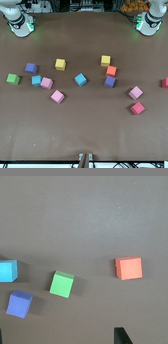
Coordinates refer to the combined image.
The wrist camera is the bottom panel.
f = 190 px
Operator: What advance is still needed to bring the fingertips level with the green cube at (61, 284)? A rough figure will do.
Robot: Estimated 40 cm.
